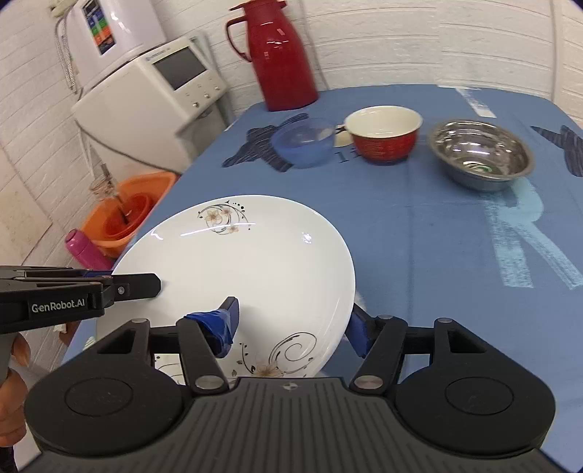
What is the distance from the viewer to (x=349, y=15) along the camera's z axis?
0.477m

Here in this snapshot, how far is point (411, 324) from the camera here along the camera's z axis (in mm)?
200

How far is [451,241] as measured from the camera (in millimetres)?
240

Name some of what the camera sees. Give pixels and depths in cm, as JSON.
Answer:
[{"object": "white appliance", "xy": [146, 109], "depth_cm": 55.7}, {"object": "pink bottle", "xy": [86, 251], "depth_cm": 51.0}, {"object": "white plate", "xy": [255, 262], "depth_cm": 17.6}]

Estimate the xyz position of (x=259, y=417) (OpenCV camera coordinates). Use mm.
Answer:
(-7, 36, 46)

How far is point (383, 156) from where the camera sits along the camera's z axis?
12.99 inches

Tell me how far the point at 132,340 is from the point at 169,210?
0.393m

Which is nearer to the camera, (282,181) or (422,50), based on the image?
(282,181)

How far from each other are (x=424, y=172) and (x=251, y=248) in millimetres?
260

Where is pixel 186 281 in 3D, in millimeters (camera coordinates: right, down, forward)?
(-72, 30, 176)

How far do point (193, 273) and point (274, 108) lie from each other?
0.553 meters

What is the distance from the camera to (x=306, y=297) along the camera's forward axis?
0.146 m

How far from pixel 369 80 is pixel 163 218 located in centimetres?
58.8

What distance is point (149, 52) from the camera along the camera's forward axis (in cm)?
47.6

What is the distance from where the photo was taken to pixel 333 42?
0.546 meters

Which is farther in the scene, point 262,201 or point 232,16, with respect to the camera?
point 232,16

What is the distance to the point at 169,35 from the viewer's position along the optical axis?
1.943ft

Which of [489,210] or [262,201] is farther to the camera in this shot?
[489,210]
